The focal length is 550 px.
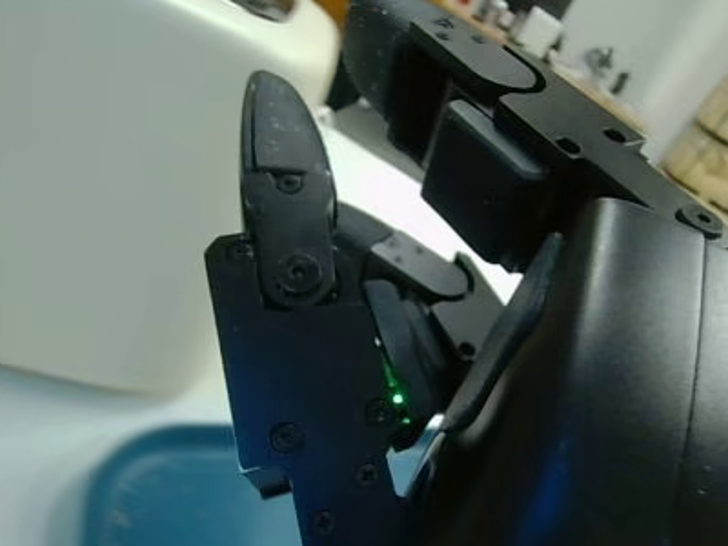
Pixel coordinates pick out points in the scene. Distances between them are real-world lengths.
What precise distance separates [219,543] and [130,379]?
3.09 inches

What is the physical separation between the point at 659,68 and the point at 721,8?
417mm

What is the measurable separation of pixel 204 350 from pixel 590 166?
208mm

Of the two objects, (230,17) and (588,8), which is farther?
(588,8)

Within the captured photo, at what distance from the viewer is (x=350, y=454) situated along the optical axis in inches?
2.85

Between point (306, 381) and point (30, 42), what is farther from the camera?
point (30, 42)

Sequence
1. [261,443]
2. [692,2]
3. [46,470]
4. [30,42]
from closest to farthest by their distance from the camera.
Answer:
1. [261,443]
2. [30,42]
3. [46,470]
4. [692,2]

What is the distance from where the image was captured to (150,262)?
20.9 centimetres

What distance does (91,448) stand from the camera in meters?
0.228

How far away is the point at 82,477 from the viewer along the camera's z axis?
217 millimetres

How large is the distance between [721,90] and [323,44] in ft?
11.727

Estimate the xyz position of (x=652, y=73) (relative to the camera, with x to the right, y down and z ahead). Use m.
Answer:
(1.757, -1.214, 3.291)

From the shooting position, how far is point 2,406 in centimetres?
22.8

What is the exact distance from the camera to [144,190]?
0.193 m

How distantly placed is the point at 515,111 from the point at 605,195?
20 millimetres

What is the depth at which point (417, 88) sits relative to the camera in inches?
4.20

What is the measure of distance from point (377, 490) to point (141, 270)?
0.542 ft

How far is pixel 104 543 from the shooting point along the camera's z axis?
19.7cm

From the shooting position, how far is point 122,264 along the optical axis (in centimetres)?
20.8

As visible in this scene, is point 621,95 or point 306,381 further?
point 621,95

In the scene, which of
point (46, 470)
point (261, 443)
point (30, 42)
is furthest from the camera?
point (46, 470)

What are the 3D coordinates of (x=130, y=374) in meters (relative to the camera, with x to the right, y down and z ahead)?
(-0.098, 0.043, 0.238)

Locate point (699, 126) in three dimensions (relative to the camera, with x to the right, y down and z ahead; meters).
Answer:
(1.903, -0.834, 3.012)
